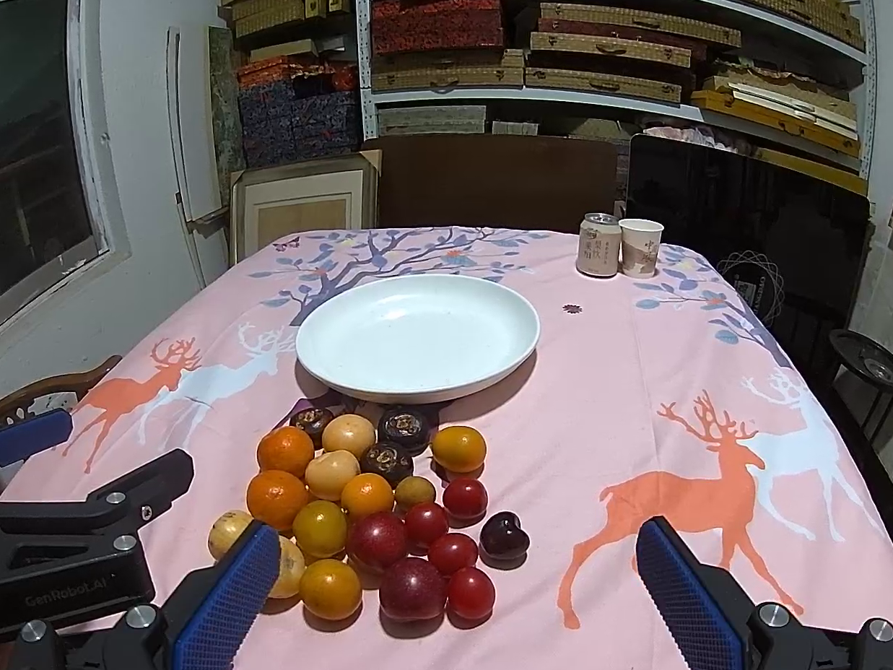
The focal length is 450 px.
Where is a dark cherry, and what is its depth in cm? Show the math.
Location: (503, 534)
Edges: (491, 517), (514, 560)
Size in the image = sqrt((514 - 491)^2 + (560 - 517)^2) = 49 px
Physical size: about 3.1 cm
Distance = focal length * physical size / size in the image = 450 * 3.1 / 49 = 28.5 cm
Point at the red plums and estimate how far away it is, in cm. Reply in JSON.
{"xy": [413, 588], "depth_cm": 22.8}
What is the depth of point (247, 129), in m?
1.478
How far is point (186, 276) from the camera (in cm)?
145.4
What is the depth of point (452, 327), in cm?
50.9
